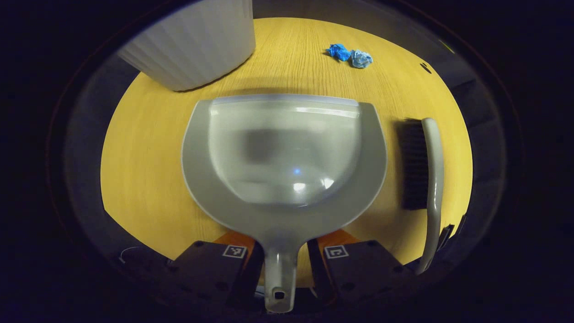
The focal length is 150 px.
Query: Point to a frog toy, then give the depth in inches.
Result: I'd need a view that shows the frog toy, and this one doesn't.
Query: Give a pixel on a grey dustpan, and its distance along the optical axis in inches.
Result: (285,147), 5.7 in
